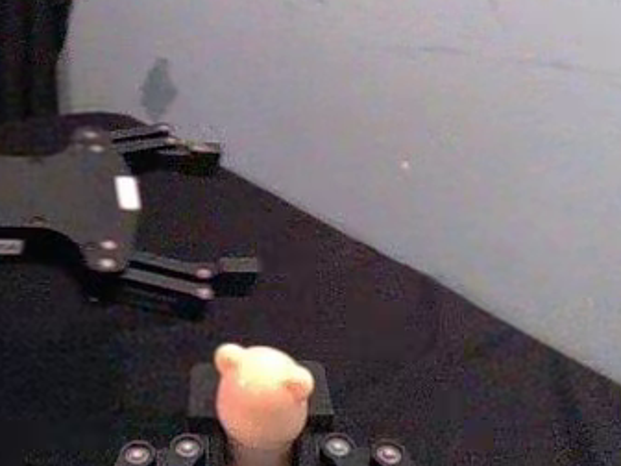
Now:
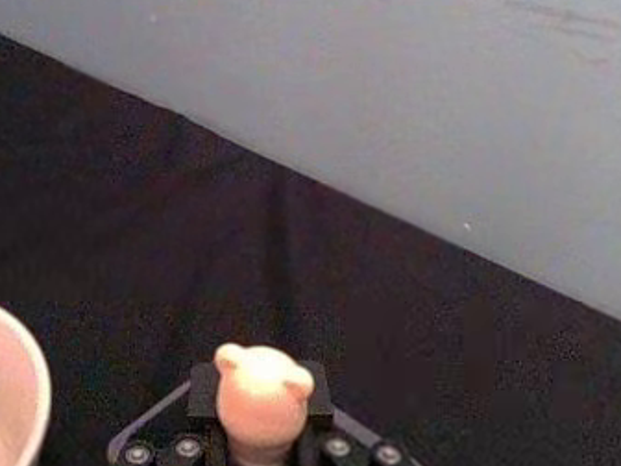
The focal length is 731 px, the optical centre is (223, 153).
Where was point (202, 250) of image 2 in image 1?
[495, 453]
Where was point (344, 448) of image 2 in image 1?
on the gripper
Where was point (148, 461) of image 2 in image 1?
on the gripper
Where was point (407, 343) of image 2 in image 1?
out of view
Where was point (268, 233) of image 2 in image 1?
[569, 440]
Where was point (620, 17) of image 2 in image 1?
out of view
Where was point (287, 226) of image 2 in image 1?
[588, 432]
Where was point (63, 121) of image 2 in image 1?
[300, 269]
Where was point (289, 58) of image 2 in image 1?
[579, 228]
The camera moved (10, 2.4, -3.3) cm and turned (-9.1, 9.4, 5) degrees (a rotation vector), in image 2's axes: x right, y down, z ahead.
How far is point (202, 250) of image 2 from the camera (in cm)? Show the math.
Same point in image 1: (495, 453)
Lens distortion: small
Without the rotation = (495, 453) rotated by (9.1, -9.4, -5) degrees = (374, 297)
Parallax in x = 374 - 202 = 172 px
Pixels from centre = 374 - 223 = 151 px
Depth = (focal length * move right - pixels from centre * move ahead) / parallax = (731 * 10 - 151 * (-3.3)) / 172 = (7310 - (-498.3)) / 172 = 7808.3 / 172 = 45.4 cm
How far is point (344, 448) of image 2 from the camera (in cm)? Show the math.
Same point in image 1: it moves with the camera, so can't triangulate
Depth by eye: about 13.4 cm
